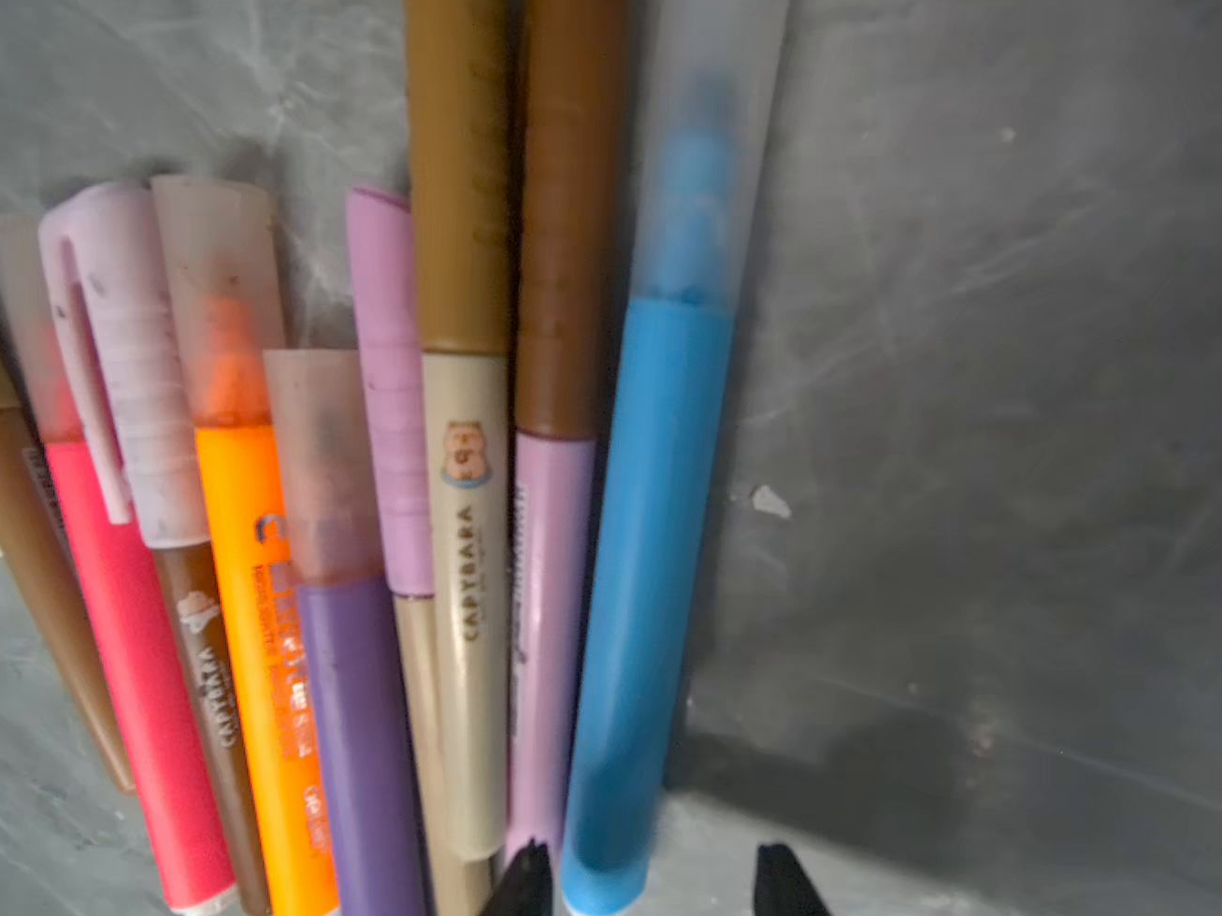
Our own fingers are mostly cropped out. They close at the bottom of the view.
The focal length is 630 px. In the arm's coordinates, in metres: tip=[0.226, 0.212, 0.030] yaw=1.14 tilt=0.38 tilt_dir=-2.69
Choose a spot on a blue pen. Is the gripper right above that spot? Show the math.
Blue pen: pixel (652, 578)
Going straight down, the gripper lands at: (659, 828)
Offset right in the image ≈ 0.000 m
Offset up in the image ≈ 0.042 m
Image right, in the arm's axes = (cos(yaw), sin(yaw)) = (cos(1.14), sin(1.14)) = (0.418, 0.909)
Image up, in the arm's axes = (-sin(yaw), cos(yaw)) = (-0.909, 0.418)
Move = offset right × image right + offset up × image up = 0.000 × (0.418, 0.909) + 0.042 × (-0.909, 0.418) = (-0.038, 0.018) m
Goal = tip + move = (0.226, 0.212) + (-0.038, 0.018) = (0.188, 0.230) m
Distance to move = √((-0.038)² + 0.018²) = 0.042 m
Lined up (within 0.02 m)? 0.042 ≥ 0.02, so no
